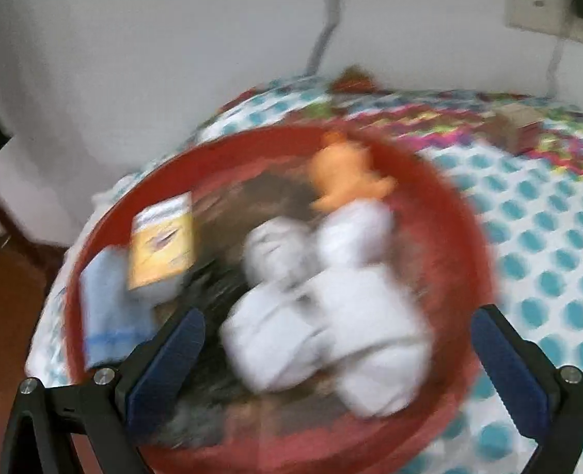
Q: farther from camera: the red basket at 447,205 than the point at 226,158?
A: nope
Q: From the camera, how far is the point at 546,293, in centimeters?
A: 17.5 cm
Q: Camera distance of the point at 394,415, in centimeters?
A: 15.4 cm
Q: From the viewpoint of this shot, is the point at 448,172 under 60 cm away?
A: yep
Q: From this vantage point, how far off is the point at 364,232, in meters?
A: 0.201 m
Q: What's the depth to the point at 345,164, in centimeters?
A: 23.8 cm
